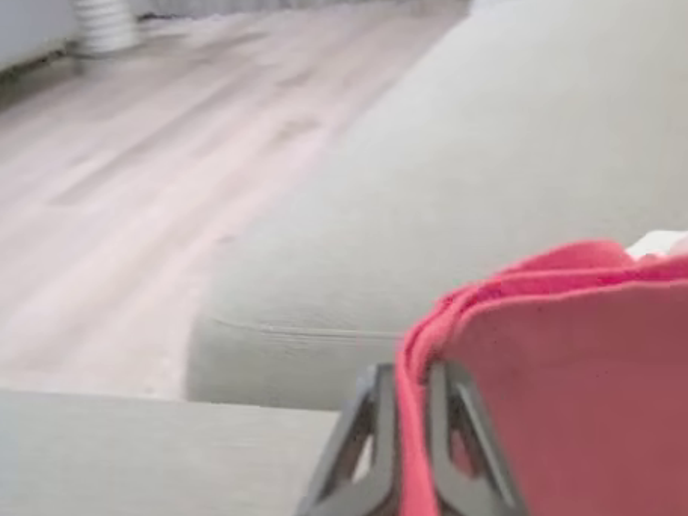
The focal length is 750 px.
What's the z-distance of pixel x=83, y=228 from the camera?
approximately 5.6 feet
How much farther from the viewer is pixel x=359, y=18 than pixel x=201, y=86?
approximately 2.1 feet
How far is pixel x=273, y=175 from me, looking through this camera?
approximately 5.9 feet
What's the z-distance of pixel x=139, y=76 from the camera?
approximately 9.6 feet
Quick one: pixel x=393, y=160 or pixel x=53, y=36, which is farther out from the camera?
pixel x=53, y=36
